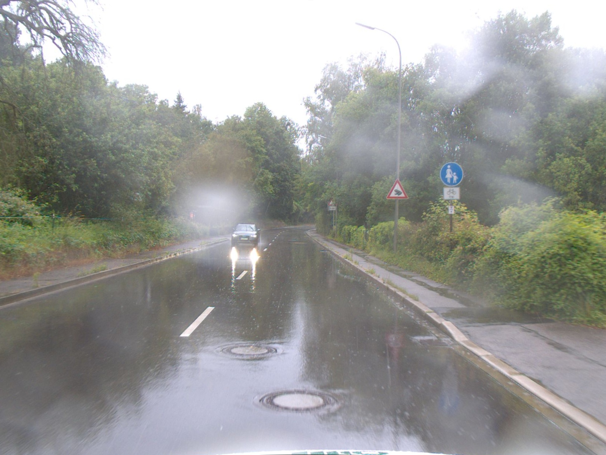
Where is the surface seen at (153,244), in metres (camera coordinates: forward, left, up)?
(30.77, 7.50, -0.83)

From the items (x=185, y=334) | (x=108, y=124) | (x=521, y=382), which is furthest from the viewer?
(x=108, y=124)

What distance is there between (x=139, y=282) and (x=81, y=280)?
1210 cm

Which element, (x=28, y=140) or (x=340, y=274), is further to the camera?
(x=340, y=274)

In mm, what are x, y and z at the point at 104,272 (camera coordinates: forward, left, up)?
(17188, 5566, -1199)

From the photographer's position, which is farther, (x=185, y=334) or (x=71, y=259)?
(x=71, y=259)

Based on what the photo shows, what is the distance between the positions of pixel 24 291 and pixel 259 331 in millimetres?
5983

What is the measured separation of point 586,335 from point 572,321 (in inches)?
23.9

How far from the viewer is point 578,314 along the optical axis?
8.97 meters

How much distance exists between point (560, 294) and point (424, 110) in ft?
97.4

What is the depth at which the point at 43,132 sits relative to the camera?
900 inches

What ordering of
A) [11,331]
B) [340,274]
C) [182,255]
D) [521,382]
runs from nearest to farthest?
[521,382]
[11,331]
[182,255]
[340,274]

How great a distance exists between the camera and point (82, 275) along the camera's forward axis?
15.8 metres

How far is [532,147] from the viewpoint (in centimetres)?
3181

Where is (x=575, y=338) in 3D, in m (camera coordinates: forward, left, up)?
(7.76, -3.47, -1.35)

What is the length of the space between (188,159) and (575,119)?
2895cm

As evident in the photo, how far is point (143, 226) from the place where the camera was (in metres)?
32.7

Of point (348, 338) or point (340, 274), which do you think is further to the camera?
point (340, 274)

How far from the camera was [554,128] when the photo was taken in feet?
103

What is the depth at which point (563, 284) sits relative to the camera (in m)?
9.59

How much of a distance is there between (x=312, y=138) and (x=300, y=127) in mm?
4002

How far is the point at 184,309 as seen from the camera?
4061cm

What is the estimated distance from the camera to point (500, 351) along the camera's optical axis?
7.52m
